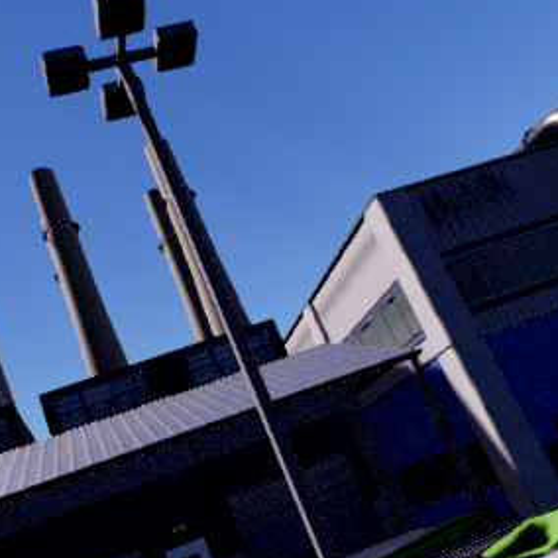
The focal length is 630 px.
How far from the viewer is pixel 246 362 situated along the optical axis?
8324 millimetres

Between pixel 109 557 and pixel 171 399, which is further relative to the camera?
pixel 171 399

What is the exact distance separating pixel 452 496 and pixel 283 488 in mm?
5960

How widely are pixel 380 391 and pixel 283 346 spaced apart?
628cm

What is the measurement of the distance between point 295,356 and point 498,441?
29.5ft

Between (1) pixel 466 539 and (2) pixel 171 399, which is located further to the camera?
(2) pixel 171 399

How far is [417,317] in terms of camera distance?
63.3 feet

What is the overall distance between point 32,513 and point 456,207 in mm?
17326

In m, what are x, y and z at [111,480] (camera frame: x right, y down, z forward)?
(-6.11, 7.35, 21.41)

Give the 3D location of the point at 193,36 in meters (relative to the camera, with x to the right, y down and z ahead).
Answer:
(-1.42, -3.72, 10.37)

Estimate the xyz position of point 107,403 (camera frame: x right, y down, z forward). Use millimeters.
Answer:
(-7405, 5423, 25685)

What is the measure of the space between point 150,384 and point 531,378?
14979mm

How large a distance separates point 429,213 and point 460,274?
2.10 meters

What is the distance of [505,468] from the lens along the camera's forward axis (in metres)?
17.2

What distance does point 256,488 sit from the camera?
22.8m

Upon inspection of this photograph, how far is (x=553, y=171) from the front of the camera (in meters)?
21.8

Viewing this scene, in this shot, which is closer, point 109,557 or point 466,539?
point 466,539

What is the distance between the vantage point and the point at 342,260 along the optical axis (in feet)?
76.2

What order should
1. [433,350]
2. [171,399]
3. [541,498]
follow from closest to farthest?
1. [541,498]
2. [433,350]
3. [171,399]

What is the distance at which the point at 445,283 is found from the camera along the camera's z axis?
1888 centimetres

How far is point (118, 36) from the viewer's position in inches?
380

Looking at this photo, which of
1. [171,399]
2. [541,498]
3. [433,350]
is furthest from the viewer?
[171,399]

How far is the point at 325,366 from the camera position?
68.0ft
